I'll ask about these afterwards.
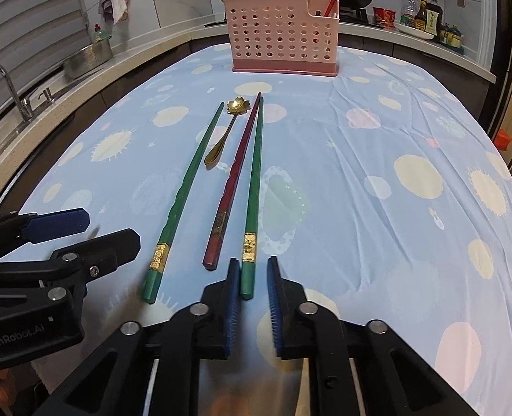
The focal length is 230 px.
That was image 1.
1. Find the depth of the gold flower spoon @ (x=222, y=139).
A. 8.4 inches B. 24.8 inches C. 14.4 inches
A
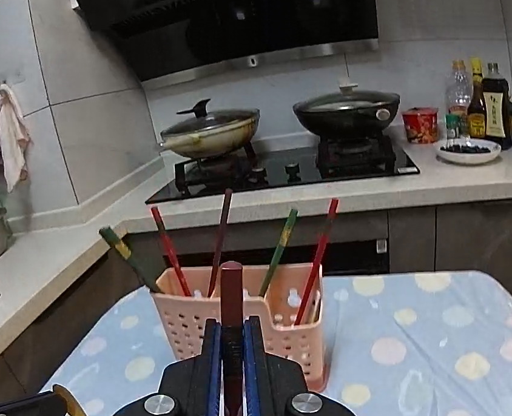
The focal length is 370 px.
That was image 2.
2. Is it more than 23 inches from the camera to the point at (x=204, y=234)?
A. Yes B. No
A
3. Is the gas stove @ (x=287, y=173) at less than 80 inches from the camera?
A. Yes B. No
A
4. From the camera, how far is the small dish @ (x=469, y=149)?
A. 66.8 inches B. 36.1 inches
B
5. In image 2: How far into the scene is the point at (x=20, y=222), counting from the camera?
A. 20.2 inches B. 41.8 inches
B
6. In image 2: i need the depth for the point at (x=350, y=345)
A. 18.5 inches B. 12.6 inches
A
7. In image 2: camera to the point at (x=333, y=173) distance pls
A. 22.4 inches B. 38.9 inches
B
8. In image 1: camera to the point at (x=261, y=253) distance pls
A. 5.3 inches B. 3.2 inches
A
